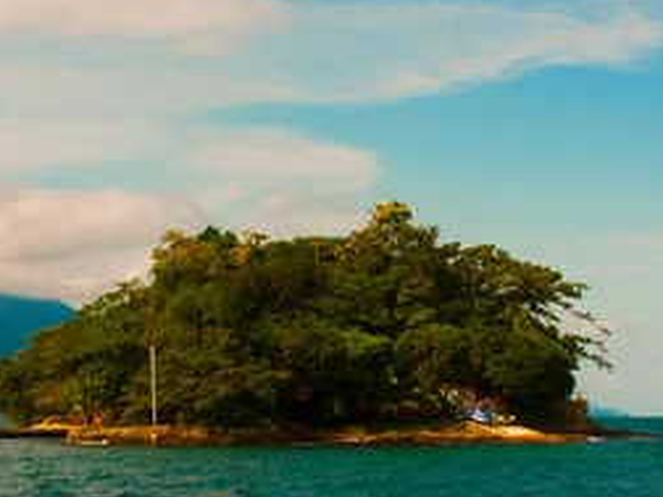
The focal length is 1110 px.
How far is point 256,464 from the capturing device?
68.6 meters

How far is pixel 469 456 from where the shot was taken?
3052 inches

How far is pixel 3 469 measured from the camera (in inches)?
2612

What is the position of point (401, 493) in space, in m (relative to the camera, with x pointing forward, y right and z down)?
(48.29, 3.06, 10.81)

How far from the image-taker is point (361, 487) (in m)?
51.1

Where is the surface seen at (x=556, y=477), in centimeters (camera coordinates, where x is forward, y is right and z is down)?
(5990, 1221, 1249)

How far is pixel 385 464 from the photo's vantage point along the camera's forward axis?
68.6 m

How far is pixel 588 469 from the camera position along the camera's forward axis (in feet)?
219

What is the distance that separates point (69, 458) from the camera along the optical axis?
75.5 m

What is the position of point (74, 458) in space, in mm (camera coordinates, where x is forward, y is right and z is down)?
(75424, -17742, 14605)

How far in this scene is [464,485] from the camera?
5338 cm

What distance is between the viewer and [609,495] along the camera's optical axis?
161 feet
